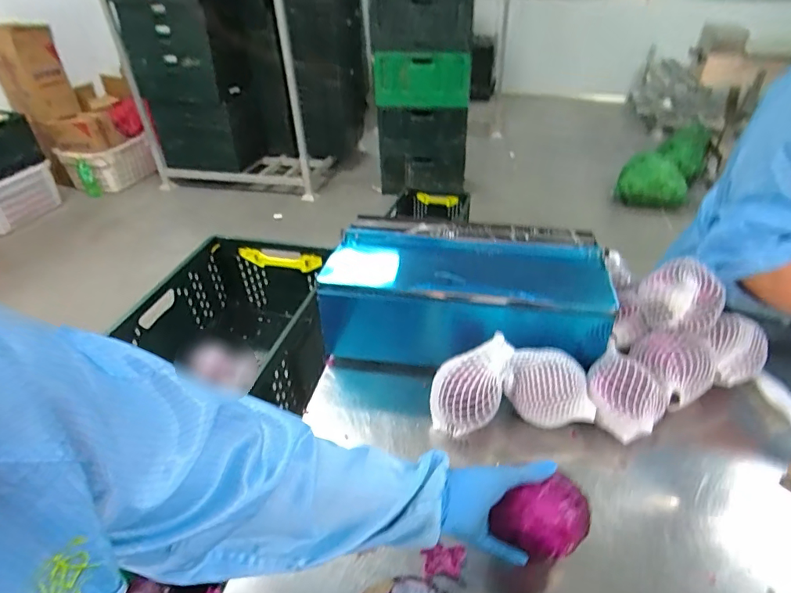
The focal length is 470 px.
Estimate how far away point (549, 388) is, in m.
0.706
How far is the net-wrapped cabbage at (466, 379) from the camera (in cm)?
74.0
